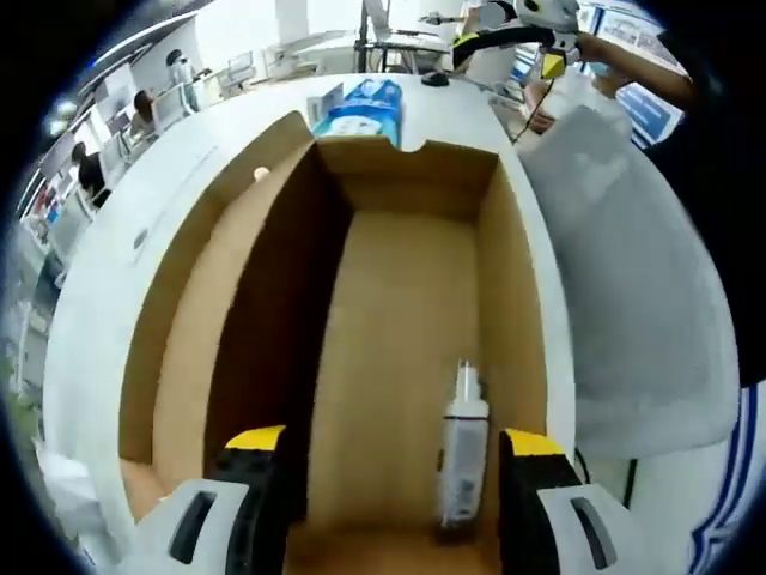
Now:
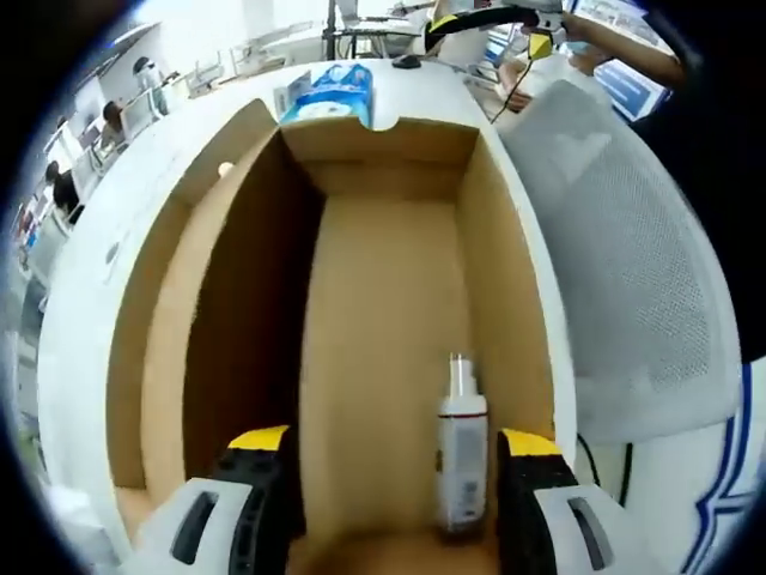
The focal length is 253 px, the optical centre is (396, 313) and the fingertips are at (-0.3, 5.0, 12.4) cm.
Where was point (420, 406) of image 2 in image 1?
[427, 408]
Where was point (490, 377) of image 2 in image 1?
[493, 384]
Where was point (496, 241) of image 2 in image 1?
[507, 259]
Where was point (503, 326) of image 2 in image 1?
[508, 336]
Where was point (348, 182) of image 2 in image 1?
[376, 195]
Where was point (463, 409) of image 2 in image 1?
[467, 412]
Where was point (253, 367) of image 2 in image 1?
[277, 360]
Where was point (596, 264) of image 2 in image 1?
[606, 284]
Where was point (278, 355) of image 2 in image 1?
[300, 351]
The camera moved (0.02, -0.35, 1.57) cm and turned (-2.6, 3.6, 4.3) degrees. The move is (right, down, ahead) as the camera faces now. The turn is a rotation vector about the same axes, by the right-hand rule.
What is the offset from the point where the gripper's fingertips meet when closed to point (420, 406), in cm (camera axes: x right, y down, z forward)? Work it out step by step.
In image 1: (427, 408)
Lens distortion: small
Without the rotation = (427, 408) rotated by (2.6, -3.6, -4.3) degrees = (417, 393)
Shift in y = 393 - 406 = -13 px
Pixels from centre = 393 - 313 = 80 px
Depth = (focal length * move down - pixels from centre * move ahead) / shift = (253 * (-0.35) - 80 * 1.57) / (-13) = (-88.55 - 125.6) / (-13) = -214.15 / (-13) = 16.5 cm
Right of the camera ≈ 1.7 cm
Down from the camera ≈ 6.4 cm
From the fingertips = (right, down, depth) - fingertips = (1.7, 6.4, 16.5) - (-0.3, 5.0, 12.4) = (2.0, 1.4, 4.1) cm
If I closed now, would that point be between the fingertips? no
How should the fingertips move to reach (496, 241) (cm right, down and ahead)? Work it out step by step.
In image 1: (507, 259)
Lens distortion: too large to triangulate
Depth ≈ 14.3 cm
Right of the camera ≈ 6.2 cm
Down from the camera ≈ -4.5 cm
From the fingertips = (right, down, depth) - fingertips = (6.2, -4.5, 14.3) - (-0.3, 5.0, 12.4) = (6.5, -9.5, 1.9) cm
If I closed now, would that point be between the fingertips? no
